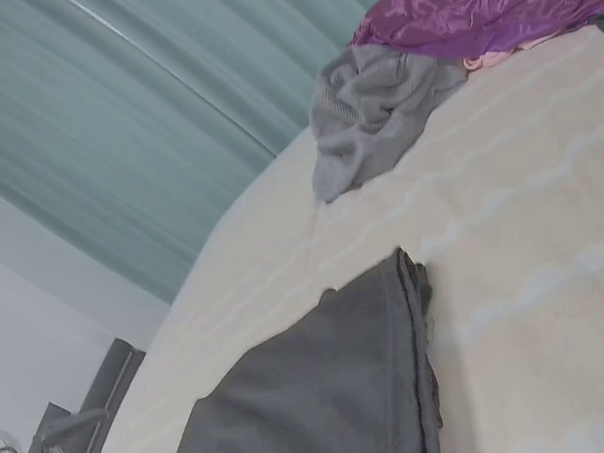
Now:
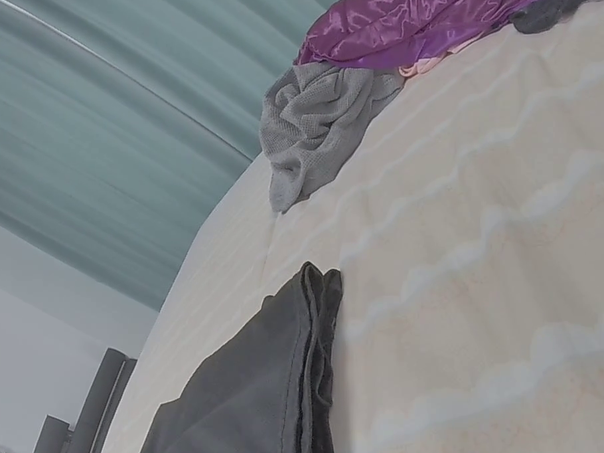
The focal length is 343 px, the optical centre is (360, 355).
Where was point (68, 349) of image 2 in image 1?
[76, 336]
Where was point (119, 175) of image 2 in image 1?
[138, 164]
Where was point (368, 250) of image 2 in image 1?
[461, 243]
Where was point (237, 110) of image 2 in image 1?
[264, 104]
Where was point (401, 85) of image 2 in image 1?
[465, 77]
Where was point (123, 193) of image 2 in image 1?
[141, 182]
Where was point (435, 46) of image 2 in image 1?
[505, 40]
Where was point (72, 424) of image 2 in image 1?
[73, 412]
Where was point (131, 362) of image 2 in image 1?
[139, 354]
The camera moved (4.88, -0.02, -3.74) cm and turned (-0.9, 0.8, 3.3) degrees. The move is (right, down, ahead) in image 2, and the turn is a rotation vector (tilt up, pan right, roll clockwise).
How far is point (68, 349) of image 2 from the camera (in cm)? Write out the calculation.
Same point in image 1: (76, 336)
Lens distortion: too large to triangulate
Estimated depth ≈ 200.1 cm
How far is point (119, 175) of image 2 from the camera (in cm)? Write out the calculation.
Same point in image 1: (138, 164)
Lens distortion: too large to triangulate
Estimated depth ≈ 155.6 cm
